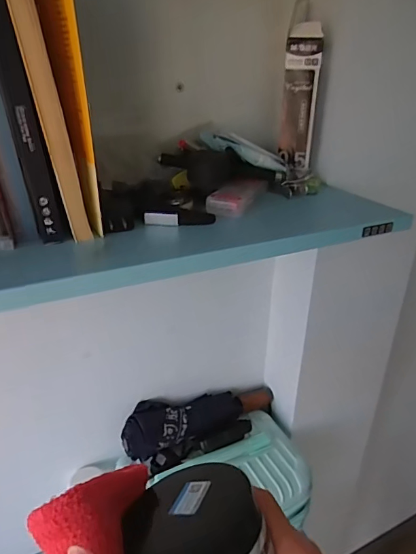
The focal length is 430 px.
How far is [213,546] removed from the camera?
25.9 centimetres

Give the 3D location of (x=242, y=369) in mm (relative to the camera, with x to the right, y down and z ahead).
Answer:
(67, 181, 832)

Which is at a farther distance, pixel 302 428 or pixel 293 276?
pixel 302 428

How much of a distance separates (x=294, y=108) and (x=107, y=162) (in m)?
0.264

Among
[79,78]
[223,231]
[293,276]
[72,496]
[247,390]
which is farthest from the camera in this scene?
[247,390]

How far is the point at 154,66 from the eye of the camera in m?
0.521

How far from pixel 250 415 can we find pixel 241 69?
23.62 inches

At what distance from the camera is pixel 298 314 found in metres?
0.748

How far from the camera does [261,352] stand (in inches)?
32.68

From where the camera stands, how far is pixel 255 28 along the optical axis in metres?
0.563

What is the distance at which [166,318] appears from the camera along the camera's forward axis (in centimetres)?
77.2

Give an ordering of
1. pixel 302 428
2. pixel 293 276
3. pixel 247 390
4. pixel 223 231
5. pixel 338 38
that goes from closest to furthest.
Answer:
pixel 223 231, pixel 338 38, pixel 293 276, pixel 247 390, pixel 302 428

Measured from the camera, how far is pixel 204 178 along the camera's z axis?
49.4cm

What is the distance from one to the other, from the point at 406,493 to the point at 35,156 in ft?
5.777

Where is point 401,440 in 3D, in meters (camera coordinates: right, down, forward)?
(0.715, 0.605, 1.578)

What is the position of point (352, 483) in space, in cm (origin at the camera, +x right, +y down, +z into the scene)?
(36.2, 51.7, 107.0)

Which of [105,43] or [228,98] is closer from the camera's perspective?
[105,43]

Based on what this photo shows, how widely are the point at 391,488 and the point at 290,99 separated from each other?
5.165ft

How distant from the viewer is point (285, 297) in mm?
766

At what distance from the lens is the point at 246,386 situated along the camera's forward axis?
84.4 centimetres

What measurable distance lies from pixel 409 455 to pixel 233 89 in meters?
1.502

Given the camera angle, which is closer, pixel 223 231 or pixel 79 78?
pixel 79 78

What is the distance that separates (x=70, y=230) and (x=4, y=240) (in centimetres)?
5.6
